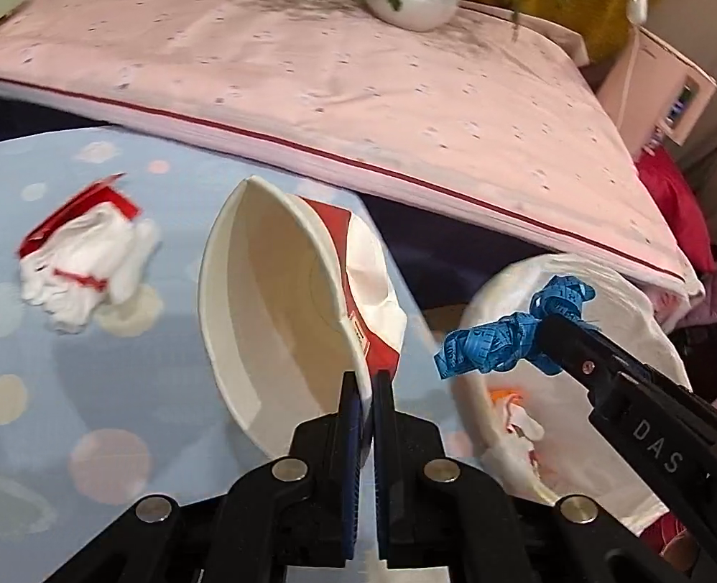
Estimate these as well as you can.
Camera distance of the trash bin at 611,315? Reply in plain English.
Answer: The depth of the trash bin at 611,315 is 39.7 cm.
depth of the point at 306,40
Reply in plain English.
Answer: The point at 306,40 sits 49.8 cm from the camera.
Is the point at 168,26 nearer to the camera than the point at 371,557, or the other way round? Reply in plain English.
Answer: From the camera's viewpoint, the closer of the point at 371,557 and the point at 168,26 is the point at 371,557.
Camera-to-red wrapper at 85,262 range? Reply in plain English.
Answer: The image puts the red wrapper at 85,262 at a depth of 25.1 cm.
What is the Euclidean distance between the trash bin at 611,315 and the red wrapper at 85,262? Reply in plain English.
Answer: The estimated distance from the red wrapper at 85,262 to the trash bin at 611,315 is 46.1 cm.
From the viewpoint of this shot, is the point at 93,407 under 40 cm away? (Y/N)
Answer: Y.
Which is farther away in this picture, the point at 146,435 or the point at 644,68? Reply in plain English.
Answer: In this photo, of the point at 146,435 and the point at 644,68, the more distant one is the point at 644,68.
